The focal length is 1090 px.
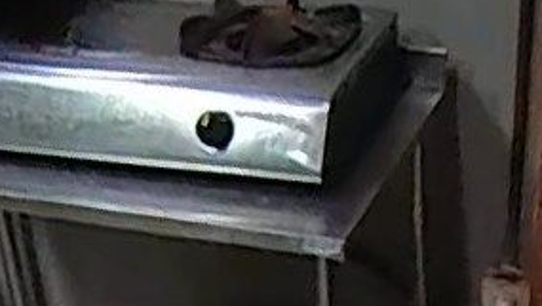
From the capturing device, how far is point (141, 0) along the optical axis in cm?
154.8

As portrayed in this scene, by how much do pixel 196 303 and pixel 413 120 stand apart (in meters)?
0.510

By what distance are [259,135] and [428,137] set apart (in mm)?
335

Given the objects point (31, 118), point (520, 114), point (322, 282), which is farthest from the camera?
point (520, 114)

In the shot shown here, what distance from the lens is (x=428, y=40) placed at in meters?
1.564

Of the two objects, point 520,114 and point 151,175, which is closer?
point 151,175

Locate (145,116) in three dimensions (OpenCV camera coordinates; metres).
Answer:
(-0.147, -0.042, 1.311)

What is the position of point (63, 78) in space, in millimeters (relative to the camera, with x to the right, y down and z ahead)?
(-246, -88, 1340)

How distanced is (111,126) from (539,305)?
0.660 metres

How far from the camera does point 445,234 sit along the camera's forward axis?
164.1 centimetres

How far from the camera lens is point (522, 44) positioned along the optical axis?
1.417m

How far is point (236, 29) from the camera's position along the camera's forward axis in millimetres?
1367

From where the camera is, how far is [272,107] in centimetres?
126.7

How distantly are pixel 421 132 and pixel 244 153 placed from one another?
1.075ft

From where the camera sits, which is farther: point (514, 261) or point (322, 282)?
point (514, 261)

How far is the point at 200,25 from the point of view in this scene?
139.8 cm

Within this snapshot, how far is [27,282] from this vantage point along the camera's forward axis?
190.0 cm

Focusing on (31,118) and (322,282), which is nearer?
(322,282)

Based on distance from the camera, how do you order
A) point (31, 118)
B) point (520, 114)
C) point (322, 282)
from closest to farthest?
point (322, 282) < point (31, 118) < point (520, 114)

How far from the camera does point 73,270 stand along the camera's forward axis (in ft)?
6.117

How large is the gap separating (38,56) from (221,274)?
0.514 metres

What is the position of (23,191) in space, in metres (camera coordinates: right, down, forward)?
(-0.294, 0.046, 1.338)

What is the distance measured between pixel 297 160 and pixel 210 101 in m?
0.130
